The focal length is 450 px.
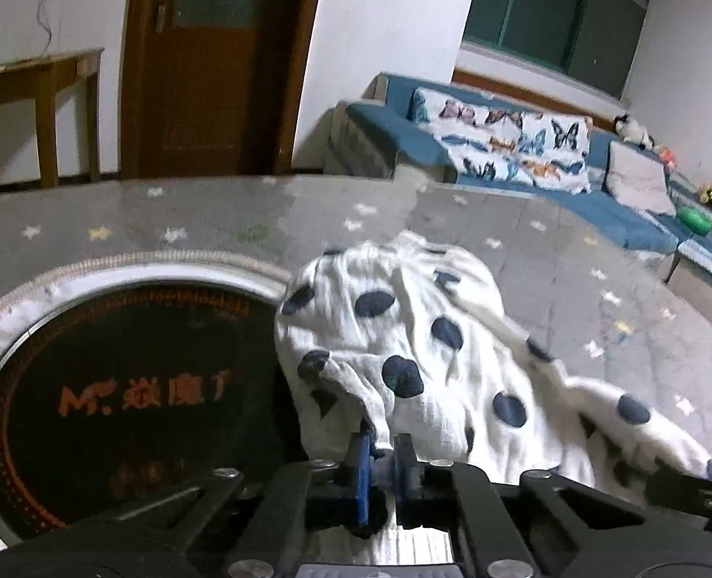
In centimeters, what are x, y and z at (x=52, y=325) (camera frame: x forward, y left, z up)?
(25.7, 21.3, -1.9)

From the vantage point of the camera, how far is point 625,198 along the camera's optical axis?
2.384m

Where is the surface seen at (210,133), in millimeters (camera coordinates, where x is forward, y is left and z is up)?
(2186, 774, 842)

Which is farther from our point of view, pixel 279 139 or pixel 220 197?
pixel 279 139

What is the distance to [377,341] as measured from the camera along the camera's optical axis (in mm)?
205

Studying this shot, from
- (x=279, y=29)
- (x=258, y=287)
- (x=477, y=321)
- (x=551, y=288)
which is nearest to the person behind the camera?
(x=477, y=321)

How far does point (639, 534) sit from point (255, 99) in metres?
2.426

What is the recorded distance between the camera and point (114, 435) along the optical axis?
20.0cm

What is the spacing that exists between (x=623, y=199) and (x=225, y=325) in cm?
279.9

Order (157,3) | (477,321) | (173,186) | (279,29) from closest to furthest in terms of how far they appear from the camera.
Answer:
(477,321), (173,186), (157,3), (279,29)

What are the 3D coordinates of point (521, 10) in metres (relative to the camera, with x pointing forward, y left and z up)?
(2.614, -1.155, 2.079)

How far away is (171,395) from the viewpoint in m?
0.231

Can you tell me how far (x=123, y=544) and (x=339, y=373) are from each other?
0.124 metres

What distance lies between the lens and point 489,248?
46.4 cm

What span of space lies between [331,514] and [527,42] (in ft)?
11.574

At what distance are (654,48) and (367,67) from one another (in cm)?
265.2

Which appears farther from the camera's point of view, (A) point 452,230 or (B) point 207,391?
(A) point 452,230

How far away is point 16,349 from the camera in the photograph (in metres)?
0.231

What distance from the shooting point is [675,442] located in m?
0.175

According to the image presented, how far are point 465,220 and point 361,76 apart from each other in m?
1.828

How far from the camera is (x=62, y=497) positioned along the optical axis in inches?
6.34

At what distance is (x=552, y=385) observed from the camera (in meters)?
0.215

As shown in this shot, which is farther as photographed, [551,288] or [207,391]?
[551,288]
